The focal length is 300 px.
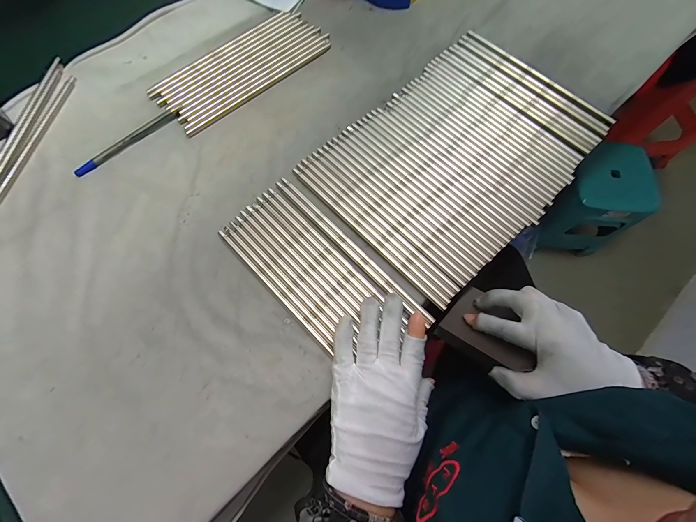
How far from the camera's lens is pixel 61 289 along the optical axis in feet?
1.005

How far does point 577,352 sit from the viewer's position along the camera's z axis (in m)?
0.266

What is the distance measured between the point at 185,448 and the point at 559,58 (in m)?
0.661

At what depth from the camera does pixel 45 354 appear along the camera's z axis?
0.286 metres

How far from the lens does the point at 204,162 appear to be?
1.153ft

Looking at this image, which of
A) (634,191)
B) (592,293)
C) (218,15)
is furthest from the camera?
(592,293)

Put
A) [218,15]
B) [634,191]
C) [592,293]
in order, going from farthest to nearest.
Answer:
[592,293] → [634,191] → [218,15]

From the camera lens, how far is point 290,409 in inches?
10.76

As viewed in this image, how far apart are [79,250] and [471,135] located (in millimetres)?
459

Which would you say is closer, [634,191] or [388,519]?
[388,519]

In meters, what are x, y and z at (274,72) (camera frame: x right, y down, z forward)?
(-0.097, -0.249, 0.396)

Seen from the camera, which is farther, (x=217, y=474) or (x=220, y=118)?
(x=220, y=118)

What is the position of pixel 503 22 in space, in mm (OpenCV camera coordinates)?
(230, -353, 443)

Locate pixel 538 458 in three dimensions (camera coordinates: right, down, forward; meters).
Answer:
(0.122, 0.127, 0.192)

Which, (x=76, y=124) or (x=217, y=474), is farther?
(x=76, y=124)

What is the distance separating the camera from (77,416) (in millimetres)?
269

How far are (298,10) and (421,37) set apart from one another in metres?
0.180

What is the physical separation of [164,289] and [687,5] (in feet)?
3.252

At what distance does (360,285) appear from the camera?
30.3cm

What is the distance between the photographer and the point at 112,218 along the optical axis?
329 millimetres

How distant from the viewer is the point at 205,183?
34.2 cm

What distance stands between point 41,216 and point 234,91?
0.260m

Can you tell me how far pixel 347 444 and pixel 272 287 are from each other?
0.155m
